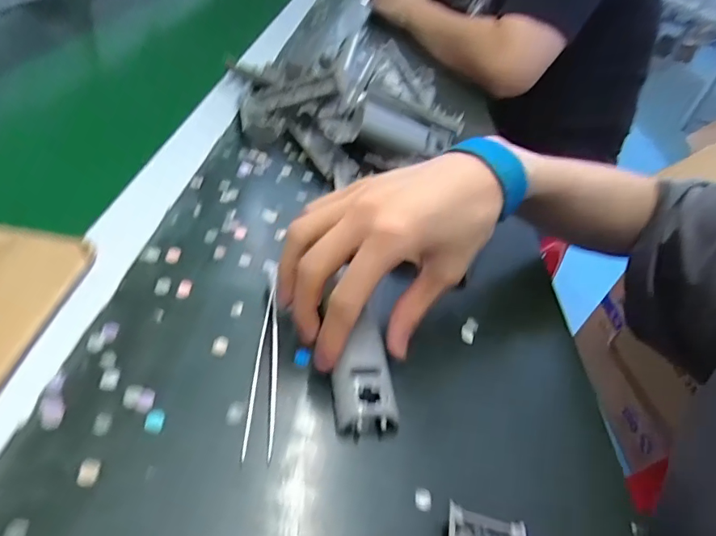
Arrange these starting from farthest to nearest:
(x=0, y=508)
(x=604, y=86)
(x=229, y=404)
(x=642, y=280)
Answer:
(x=604, y=86) > (x=642, y=280) > (x=229, y=404) > (x=0, y=508)

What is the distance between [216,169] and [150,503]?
271 mm

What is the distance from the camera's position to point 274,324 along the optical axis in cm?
26.7

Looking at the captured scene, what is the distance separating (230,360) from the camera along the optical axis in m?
0.259

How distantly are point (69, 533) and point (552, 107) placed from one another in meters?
0.814

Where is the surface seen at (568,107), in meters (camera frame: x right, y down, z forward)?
(0.356, -0.272, 0.790)

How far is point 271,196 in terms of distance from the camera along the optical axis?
385 mm

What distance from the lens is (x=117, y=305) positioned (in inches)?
10.55

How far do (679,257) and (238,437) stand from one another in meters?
0.314

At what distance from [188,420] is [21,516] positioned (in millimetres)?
72

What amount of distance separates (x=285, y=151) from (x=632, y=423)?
1.120m

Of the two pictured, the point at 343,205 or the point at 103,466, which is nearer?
the point at 103,466

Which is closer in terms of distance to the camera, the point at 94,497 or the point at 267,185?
the point at 94,497

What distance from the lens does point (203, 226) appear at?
338mm

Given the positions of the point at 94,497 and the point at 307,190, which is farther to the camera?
the point at 307,190

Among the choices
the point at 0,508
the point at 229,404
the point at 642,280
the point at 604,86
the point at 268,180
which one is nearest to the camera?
the point at 0,508

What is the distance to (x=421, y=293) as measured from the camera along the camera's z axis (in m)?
0.267

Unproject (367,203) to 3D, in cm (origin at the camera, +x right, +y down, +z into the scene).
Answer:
(0.5, -3.4, 25.0)

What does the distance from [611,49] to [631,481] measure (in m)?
0.692

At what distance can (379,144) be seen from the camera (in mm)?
445

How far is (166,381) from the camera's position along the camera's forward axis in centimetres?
24.2

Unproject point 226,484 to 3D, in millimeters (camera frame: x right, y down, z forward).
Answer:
(-59, 98, 210)

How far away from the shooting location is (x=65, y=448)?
0.683 feet
